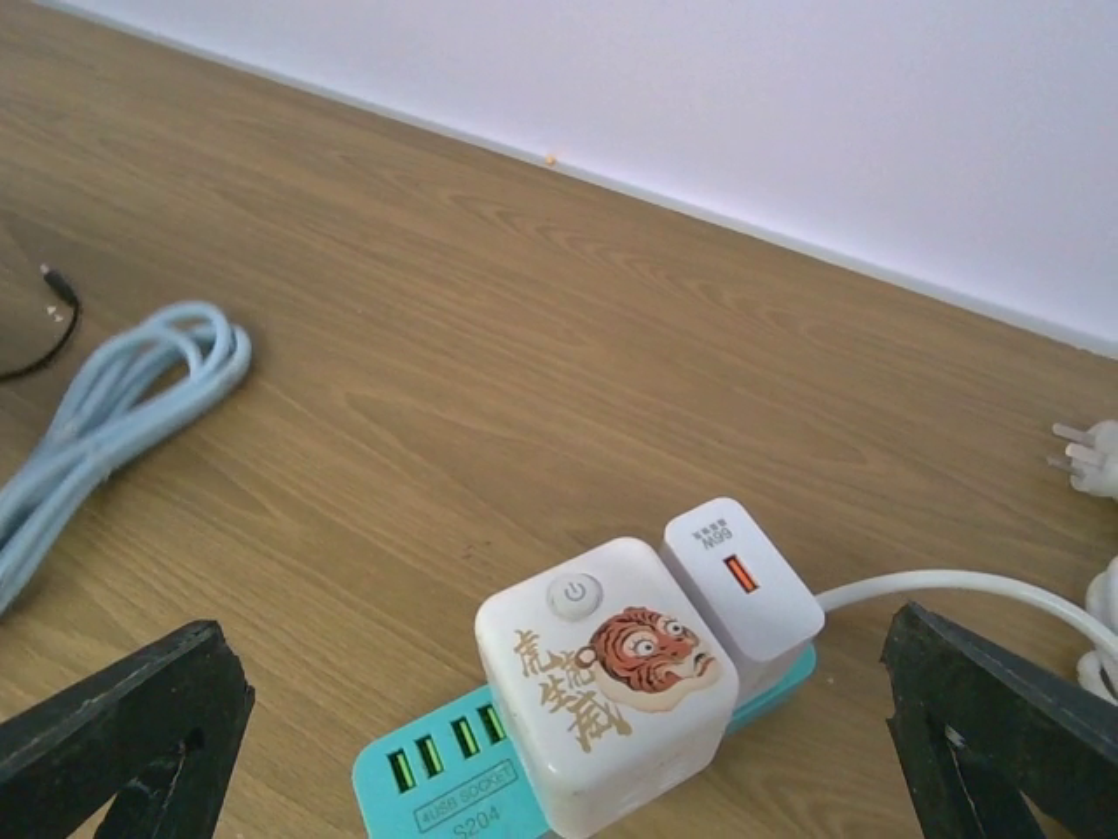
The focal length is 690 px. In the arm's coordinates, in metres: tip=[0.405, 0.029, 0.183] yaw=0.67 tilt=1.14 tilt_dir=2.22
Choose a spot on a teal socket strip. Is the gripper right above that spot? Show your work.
Teal socket strip: pixel (444, 776)
Going straight down, the gripper lands at: (553, 781)
Gap right in the image ≈ -0.033 m
Gap up in the image ≈ 0.013 m
Image right, in the arm's axes = (cos(yaw), sin(yaw)) = (cos(0.67), sin(0.67)) = (0.784, 0.621)
Image up, in the arm's axes = (-sin(yaw), cos(yaw)) = (-0.621, 0.784)
Move = gap right × image right + gap up × image up = -0.033 × (0.784, 0.621) + 0.013 × (-0.621, 0.784) = (-0.034, -0.010) m
Target = tip + move = (0.405, 0.029) + (-0.034, -0.010) = (0.371, 0.019) m
Distance to move = √((-0.034)² + (-0.010)²) = 0.035 m
Lined up (within 0.02 m)? 0.035 ≥ 0.02, so no
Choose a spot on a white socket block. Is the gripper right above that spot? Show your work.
White socket block: pixel (612, 673)
Going straight down, the gripper lands at: (553, 781)
Gap right in the image ≈ 0.015 m
Gap up in the image ≈ 0.025 m
Image right, in the arm's axes = (cos(yaw), sin(yaw)) = (cos(0.67), sin(0.67)) = (0.784, 0.621)
Image up, in the arm's axes = (-sin(yaw), cos(yaw)) = (-0.621, 0.784)
Move = gap right × image right + gap up × image up = 0.015 × (0.784, 0.621) + 0.025 × (-0.621, 0.784) = (-0.004, 0.029) m
Target = tip + move = (0.405, 0.029) + (-0.004, 0.029) = (0.401, 0.058) m
Distance to move = √((-0.004)² + 0.029²) = 0.029 m
Lined up (within 0.02 m)? 0.029 ≥ 0.02, so no
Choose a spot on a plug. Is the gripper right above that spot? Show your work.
Plug: pixel (1089, 458)
Going straight down, the gripper lands at: (553, 781)
Gap right in the image ≈ 0.241 m
Gap up in the image ≈ 0.143 m
Image right, in the arm's axes = (cos(yaw), sin(yaw)) = (cos(0.67), sin(0.67)) = (0.784, 0.621)
Image up, in the arm's axes = (-sin(yaw), cos(yaw)) = (-0.621, 0.784)
Move = gap right × image right + gap up × image up = 0.241 × (0.784, 0.621) + 0.143 × (-0.621, 0.784) = (0.100, 0.262) m
Target = tip + move = (0.405, 0.029) + (0.100, 0.262) = (0.505, 0.291) m
Distance to move = √(0.100² + 0.262²) = 0.280 m
Lined up (within 0.02 m)? 0.280 ≥ 0.02, so no
